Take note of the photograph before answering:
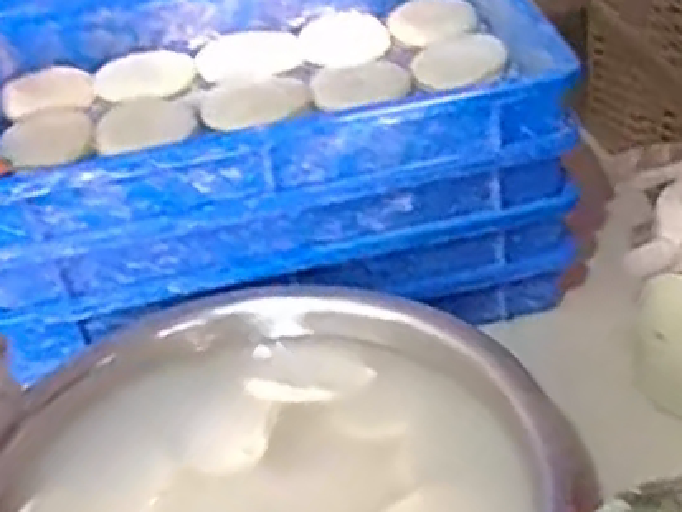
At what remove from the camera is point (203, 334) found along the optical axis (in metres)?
0.71

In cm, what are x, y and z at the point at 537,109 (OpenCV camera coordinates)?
(14.1, -10.5, 70.6)

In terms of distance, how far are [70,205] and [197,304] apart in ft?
0.37

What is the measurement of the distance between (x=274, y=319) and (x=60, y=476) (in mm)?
175

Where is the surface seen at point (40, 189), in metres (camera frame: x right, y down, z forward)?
(-0.202, -0.044, 0.676)

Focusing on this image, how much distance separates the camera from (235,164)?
27.45 inches

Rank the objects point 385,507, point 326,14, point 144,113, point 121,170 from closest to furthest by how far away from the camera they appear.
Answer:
point 385,507 → point 121,170 → point 144,113 → point 326,14

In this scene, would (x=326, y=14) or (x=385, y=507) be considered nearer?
(x=385, y=507)

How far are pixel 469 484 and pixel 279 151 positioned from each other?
0.26 m

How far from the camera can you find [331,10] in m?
0.94

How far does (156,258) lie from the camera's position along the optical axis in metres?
0.74

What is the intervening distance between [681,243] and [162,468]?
14.62 inches

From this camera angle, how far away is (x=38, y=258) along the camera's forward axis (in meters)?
0.71

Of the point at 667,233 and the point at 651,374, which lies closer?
the point at 667,233

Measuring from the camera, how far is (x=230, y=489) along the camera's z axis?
0.63 m

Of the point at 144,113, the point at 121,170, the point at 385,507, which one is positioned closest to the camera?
the point at 385,507

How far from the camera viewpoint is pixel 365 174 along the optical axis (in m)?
0.71

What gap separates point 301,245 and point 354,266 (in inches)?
1.92

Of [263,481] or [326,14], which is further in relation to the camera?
[326,14]

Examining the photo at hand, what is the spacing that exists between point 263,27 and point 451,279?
0.31 metres

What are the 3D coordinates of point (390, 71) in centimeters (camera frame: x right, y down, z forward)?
(4.3, -15.7, 84.8)

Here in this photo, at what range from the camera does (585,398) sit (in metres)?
0.97

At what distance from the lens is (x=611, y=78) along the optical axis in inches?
65.44
